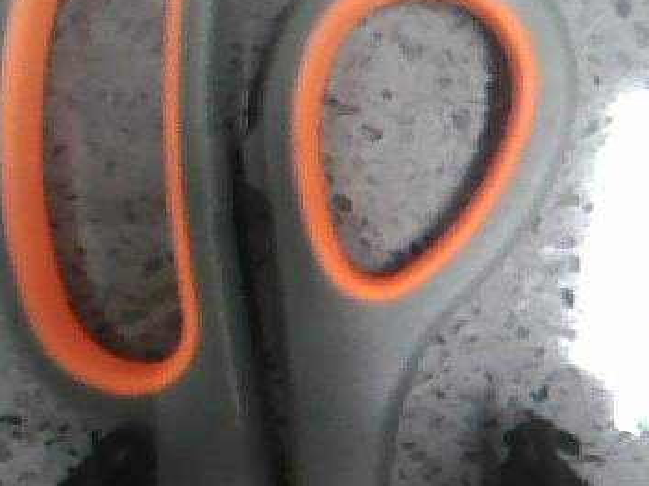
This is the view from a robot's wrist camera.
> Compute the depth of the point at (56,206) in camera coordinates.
13.0 cm
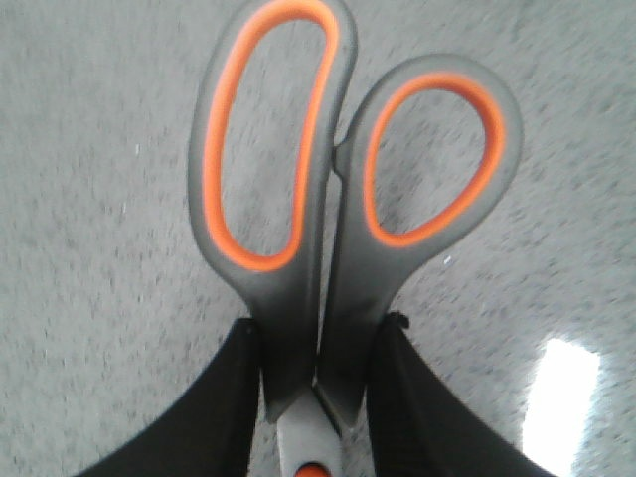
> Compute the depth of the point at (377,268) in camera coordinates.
11.6 cm
